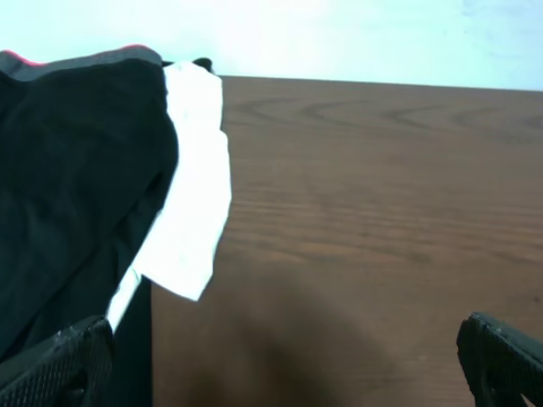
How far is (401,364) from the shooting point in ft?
0.79

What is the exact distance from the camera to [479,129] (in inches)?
18.51

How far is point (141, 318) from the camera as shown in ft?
0.84

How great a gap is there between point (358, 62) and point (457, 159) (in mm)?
221

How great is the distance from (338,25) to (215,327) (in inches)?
17.22

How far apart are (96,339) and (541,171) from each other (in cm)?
48.1

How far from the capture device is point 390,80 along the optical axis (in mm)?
561

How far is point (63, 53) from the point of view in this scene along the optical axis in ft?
1.77

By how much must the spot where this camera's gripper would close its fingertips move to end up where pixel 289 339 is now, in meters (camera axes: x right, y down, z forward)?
(0.009, 0.060, 0.157)

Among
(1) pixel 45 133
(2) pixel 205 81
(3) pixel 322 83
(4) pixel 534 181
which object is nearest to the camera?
(1) pixel 45 133

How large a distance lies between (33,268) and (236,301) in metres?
0.14

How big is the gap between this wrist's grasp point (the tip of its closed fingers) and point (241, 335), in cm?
17.0

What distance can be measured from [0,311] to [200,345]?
5.03 inches

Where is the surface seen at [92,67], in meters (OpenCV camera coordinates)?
(-0.219, -0.167, 0.458)

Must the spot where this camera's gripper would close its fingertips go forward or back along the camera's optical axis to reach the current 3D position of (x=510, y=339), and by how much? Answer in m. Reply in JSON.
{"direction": "back", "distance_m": 0.019}

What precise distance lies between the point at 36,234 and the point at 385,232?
0.28 metres

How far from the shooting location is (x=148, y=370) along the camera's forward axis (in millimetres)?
232

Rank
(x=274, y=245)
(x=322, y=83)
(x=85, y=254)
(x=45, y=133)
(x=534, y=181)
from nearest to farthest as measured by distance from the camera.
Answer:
1. (x=85, y=254)
2. (x=274, y=245)
3. (x=45, y=133)
4. (x=534, y=181)
5. (x=322, y=83)

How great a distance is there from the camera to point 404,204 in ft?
1.17

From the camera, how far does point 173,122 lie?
406 millimetres

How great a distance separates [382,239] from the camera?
1.058 feet

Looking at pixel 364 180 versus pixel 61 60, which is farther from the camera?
pixel 61 60

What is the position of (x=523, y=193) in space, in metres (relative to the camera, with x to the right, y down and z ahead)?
(0.268, -0.010, 0.377)

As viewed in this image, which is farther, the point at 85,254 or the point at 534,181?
the point at 534,181

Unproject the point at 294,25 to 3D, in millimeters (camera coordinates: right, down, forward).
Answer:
(33, -247, 507)

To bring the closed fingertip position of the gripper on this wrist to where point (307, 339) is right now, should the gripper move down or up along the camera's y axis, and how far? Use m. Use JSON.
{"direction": "down", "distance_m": 0.060}

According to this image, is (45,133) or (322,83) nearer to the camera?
(45,133)
